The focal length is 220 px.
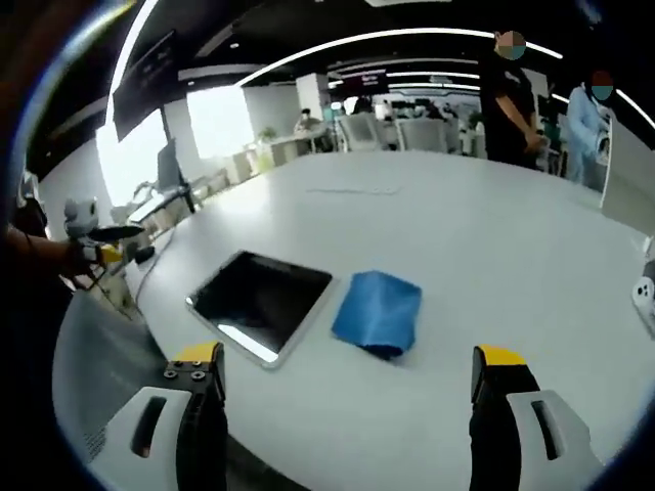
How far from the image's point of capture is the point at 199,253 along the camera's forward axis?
0.451 metres

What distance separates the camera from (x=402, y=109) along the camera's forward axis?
5.006 meters

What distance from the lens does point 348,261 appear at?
1.127 ft

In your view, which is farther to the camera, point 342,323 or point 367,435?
point 342,323

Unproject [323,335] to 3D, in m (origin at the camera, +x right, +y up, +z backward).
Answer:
(-0.017, -0.098, -0.237)

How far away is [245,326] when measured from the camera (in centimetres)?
25.1

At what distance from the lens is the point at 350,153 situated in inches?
43.08

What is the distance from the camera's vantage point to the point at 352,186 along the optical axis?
2.077 feet

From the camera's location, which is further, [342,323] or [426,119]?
[426,119]

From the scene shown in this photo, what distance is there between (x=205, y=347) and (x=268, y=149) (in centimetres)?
439.3

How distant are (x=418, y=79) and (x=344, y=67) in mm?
2221

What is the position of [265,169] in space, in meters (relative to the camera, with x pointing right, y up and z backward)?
(-1.511, 1.677, -4.062)

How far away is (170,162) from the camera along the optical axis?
71.7 centimetres

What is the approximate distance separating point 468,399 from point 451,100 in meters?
6.613

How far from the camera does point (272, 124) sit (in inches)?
204.09

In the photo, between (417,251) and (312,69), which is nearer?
(417,251)

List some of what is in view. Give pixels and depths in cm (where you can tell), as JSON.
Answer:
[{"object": "mirror", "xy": [261, 300]}, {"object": "cloth", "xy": [379, 310], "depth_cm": 22.9}]

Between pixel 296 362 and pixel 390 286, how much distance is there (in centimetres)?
14.2
